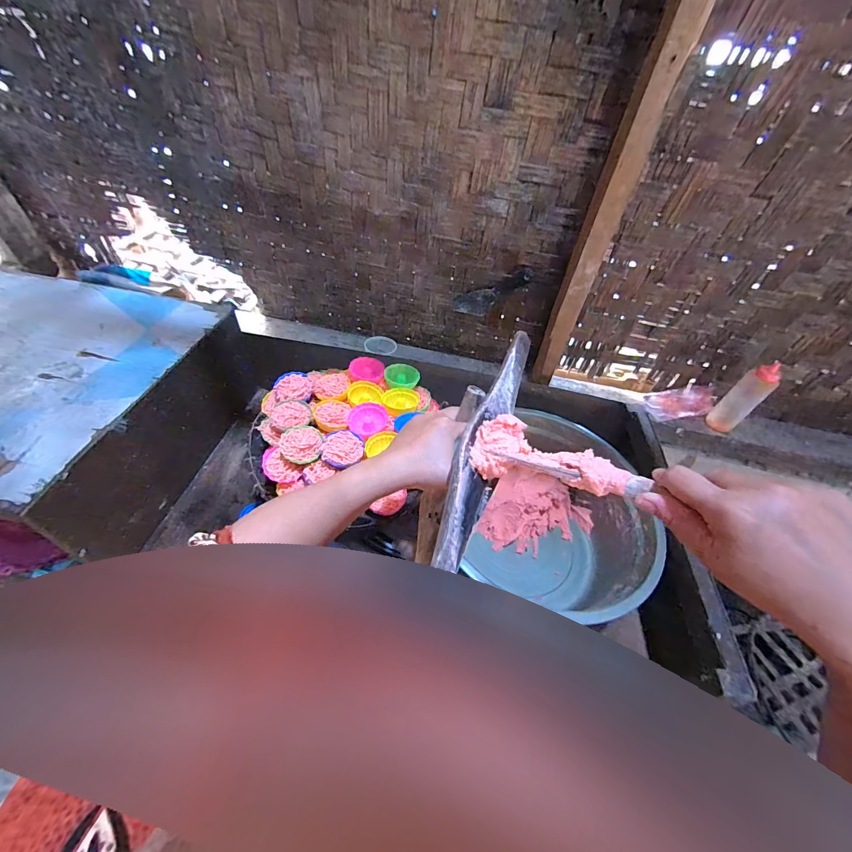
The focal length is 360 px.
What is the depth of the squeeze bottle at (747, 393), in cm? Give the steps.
Edges: (710, 429), (780, 363)
True size ≈ 22.7 cm
Apparent size = √((780 − 710)² + (429 − 363)²) = 96 px
Distance = focal length × true size ÷ apparent size = 360 × 22.7 ÷ 96 = 85.1 cm
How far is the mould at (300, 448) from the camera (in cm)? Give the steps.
Edges: (278, 445), (321, 445)
True size ≈ 6.4 cm
Apparent size = 321 − 278 = 43 px
Distance = focal length × true size ÷ apparent size = 360 × 6.4 ÷ 43 = 53.6 cm
